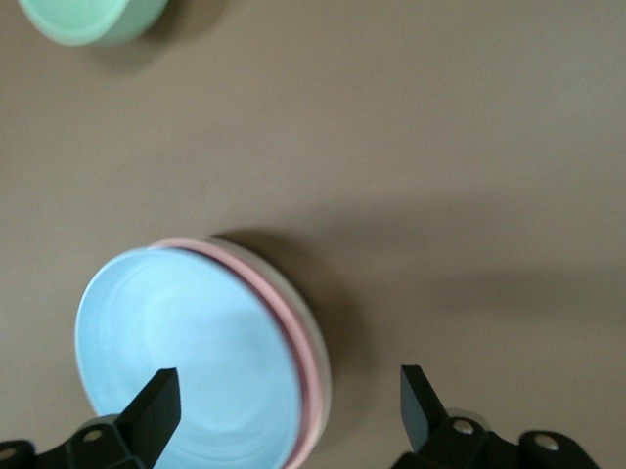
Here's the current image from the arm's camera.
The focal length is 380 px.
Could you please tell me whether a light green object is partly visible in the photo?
Yes, it is.
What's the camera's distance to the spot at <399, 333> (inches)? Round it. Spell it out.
Ten inches.
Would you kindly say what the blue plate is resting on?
A pink plate
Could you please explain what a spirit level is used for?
A spirit level is used to check whether a surface is perfectly horizontal or vertical.
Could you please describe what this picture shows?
A stack of blue, pink and beige plates sits on a plain greyish-brown surface, with part of a light green rounded container at the top left and two black gripper fingers at the bottom.
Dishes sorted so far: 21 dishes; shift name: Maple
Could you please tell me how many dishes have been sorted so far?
21 dishes
